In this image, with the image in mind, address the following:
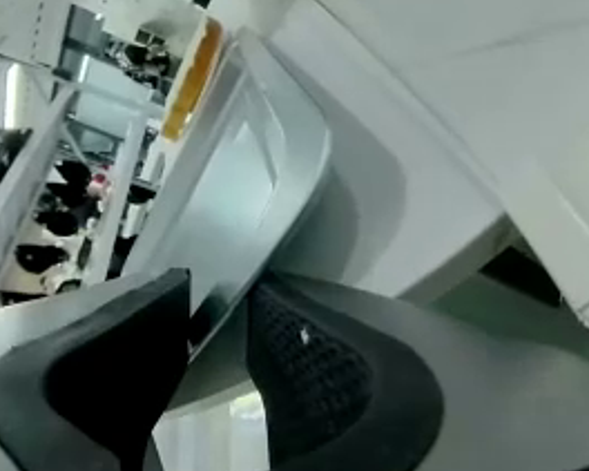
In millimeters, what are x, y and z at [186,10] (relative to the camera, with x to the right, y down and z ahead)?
(-1232, -2629, 3230)

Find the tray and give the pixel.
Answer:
[257,155]

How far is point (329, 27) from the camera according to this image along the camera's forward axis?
0.463ft

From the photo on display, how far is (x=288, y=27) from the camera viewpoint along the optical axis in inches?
7.06

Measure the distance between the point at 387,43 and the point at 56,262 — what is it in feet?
5.83

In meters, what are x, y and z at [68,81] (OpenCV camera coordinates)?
(-1.074, -0.673, 1.247)

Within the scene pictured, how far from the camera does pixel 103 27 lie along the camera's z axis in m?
3.23

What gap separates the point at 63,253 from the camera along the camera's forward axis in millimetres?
1473

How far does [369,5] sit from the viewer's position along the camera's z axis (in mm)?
118

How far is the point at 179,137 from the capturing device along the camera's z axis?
328 millimetres

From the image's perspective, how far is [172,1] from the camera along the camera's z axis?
3.11 metres

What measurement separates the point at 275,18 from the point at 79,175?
1.92 meters

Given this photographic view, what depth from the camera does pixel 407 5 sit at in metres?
0.10
